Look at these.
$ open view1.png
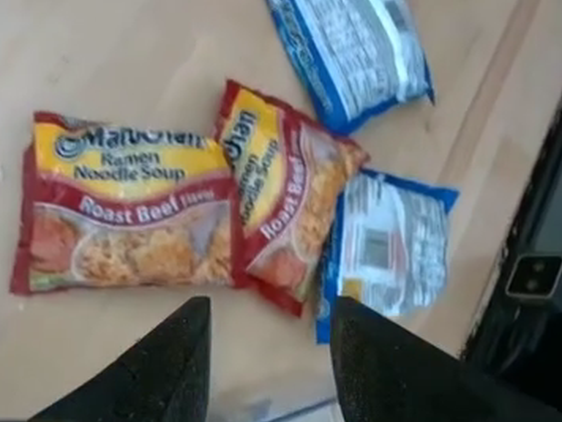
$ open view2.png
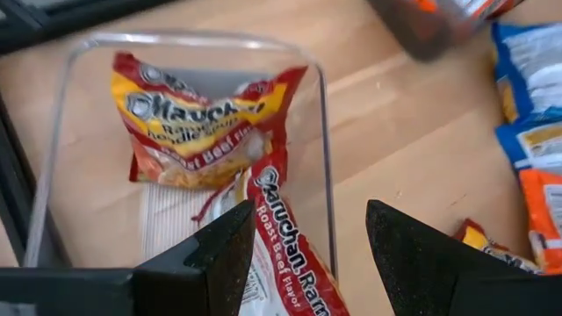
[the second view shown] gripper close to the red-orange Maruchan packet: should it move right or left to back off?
Left.
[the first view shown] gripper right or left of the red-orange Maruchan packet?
Right.
